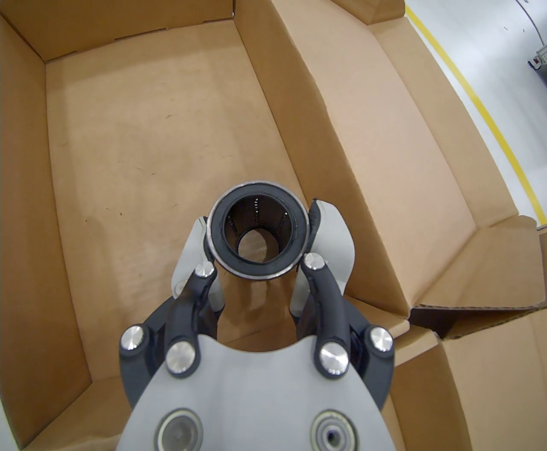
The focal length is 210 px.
Please work out how wide the black cylindrical bearing is. Give it in mm. around 52 mm
Next: the box at pixel [124, 140] or the black cylindrical bearing, which is closer to the camera? the black cylindrical bearing
